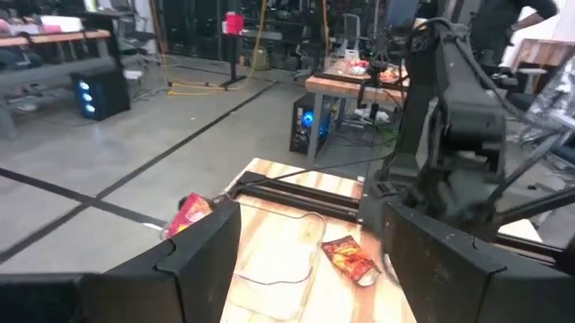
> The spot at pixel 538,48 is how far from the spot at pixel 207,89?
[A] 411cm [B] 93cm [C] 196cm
[A]
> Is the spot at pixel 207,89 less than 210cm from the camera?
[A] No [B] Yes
[A]
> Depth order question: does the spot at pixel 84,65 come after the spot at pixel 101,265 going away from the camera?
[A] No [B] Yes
[B]
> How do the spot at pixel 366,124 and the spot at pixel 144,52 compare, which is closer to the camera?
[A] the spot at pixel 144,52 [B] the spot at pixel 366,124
[B]
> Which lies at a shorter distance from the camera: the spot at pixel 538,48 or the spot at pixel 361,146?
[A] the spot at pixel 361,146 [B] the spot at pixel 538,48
[A]
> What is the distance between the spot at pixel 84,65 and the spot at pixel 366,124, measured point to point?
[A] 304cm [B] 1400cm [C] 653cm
[A]
